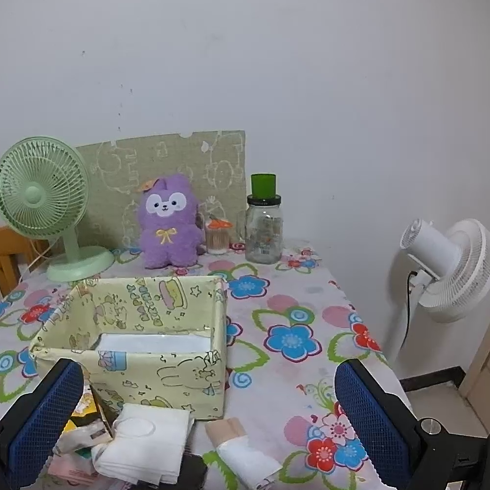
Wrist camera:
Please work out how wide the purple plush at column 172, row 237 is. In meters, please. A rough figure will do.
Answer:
0.12 m
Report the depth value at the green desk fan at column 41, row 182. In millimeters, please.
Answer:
482 mm
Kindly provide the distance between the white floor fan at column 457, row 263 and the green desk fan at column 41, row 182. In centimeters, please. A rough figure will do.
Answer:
93 cm
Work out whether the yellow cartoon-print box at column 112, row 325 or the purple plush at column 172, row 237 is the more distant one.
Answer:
The purple plush
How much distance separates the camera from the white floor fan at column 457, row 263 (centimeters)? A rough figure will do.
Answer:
55 cm
